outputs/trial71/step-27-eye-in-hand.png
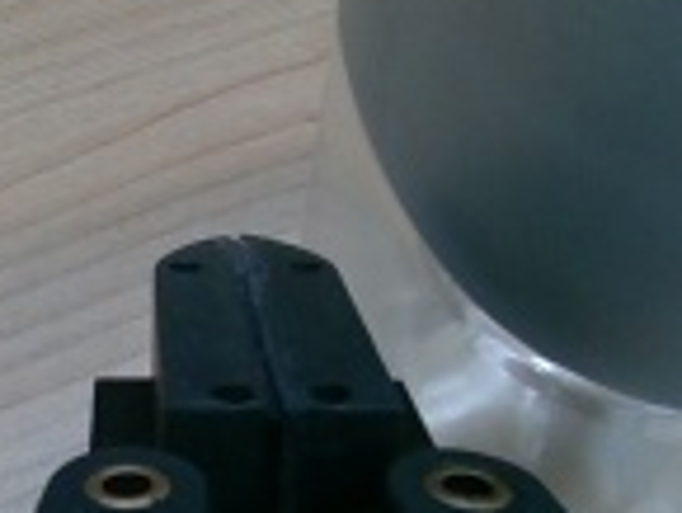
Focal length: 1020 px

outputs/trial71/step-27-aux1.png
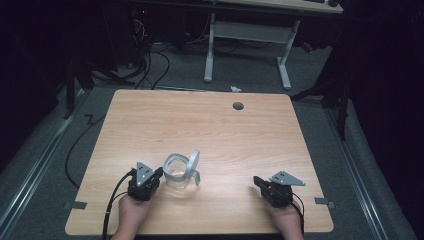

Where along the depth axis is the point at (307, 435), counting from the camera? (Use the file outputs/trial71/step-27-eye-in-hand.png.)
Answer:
From the lens, the point at (307, 435) is about 8.4 centimetres away.
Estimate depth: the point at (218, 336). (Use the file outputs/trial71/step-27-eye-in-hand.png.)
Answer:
Along the camera's viewing axis, the point at (218, 336) is 9.9 centimetres out.
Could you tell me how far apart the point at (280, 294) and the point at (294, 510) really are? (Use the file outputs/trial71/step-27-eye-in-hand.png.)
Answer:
Measured point to point, the point at (280, 294) and the point at (294, 510) are 3.7 centimetres apart.
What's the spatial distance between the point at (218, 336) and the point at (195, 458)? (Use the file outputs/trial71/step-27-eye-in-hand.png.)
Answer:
The Euclidean distance from the point at (218, 336) to the point at (195, 458) measures 1.8 centimetres.
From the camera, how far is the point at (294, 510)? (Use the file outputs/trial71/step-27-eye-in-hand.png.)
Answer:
Seen from the camera, the point at (294, 510) lies at a depth of 8.5 centimetres.
